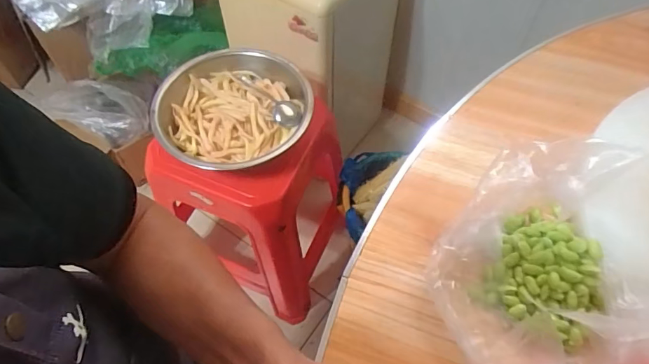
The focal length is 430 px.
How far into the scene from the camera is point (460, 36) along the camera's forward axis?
124.3cm

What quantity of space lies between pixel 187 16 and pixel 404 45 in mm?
643

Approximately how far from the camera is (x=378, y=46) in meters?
1.349

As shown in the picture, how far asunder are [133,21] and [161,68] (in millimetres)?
149

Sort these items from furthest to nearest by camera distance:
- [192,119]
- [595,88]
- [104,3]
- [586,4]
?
1. [104,3]
2. [586,4]
3. [192,119]
4. [595,88]

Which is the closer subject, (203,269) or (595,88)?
(203,269)

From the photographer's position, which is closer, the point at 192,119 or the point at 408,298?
the point at 408,298

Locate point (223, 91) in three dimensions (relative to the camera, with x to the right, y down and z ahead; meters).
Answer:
(-0.196, -0.176, 0.841)

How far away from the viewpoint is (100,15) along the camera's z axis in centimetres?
117.0

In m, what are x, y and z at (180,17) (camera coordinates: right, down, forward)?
(-0.409, -0.466, 1.230)

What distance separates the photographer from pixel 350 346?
14.22 inches

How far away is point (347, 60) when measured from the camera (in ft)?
4.665

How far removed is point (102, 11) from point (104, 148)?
1.221ft

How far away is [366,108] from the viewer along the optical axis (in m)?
1.492

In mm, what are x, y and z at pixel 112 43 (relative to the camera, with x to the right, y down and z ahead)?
(-577, -378, 1179)

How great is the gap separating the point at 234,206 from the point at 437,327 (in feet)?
1.613

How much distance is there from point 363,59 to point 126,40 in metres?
0.699

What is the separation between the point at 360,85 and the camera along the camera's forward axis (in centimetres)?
145.8

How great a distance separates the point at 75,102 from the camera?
1.161 meters

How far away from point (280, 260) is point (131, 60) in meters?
0.756

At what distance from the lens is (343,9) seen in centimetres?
130.4

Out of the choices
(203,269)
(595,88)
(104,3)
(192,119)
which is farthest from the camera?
(104,3)

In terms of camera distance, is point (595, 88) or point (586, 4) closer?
point (595, 88)
